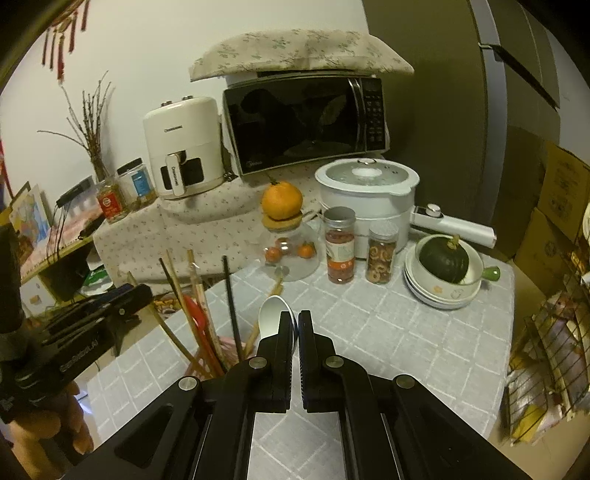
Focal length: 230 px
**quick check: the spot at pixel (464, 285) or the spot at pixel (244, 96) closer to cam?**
the spot at pixel (464, 285)

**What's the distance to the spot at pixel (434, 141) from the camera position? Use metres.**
approximately 0.570m

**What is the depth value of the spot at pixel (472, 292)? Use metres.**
approximately 0.316m

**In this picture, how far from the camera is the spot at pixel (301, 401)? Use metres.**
approximately 0.279m

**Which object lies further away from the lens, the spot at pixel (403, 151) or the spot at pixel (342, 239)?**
the spot at pixel (403, 151)

